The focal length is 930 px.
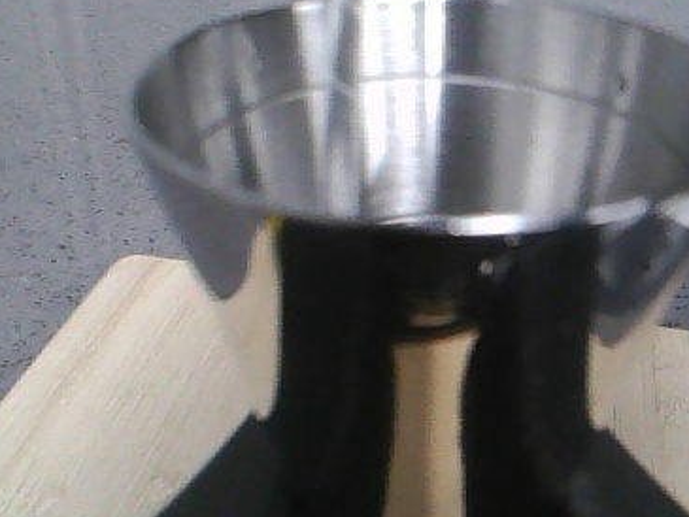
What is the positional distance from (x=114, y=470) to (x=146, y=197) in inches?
7.13

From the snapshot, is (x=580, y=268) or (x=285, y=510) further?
(x=285, y=510)

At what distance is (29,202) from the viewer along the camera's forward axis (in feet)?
1.405

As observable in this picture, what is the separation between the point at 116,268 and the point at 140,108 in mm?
295

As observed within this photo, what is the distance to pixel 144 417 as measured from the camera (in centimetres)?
29.3

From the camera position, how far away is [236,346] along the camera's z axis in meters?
0.069

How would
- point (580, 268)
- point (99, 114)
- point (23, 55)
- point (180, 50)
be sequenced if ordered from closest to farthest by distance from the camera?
point (580, 268)
point (180, 50)
point (99, 114)
point (23, 55)

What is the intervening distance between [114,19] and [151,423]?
0.402m

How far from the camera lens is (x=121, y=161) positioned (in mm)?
462

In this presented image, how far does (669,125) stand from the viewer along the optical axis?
0.081 meters

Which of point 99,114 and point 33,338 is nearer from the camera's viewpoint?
point 33,338

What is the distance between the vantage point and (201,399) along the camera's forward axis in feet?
0.983

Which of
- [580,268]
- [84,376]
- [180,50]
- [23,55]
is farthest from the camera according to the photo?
[23,55]

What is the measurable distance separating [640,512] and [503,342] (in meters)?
0.033

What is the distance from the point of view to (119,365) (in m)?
0.313

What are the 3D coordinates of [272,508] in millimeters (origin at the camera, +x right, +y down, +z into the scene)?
(-6, 21, 85)

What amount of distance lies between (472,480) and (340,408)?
0.011 m

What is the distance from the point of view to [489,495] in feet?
0.226

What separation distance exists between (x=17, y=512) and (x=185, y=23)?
418 mm

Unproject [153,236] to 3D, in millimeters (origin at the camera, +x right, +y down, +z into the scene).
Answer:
(-80, -10, 405)

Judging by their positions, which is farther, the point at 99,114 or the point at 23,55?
the point at 23,55

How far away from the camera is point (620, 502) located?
80mm

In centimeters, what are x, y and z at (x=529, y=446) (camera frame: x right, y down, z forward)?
(1.3, 1.3, 6.5)
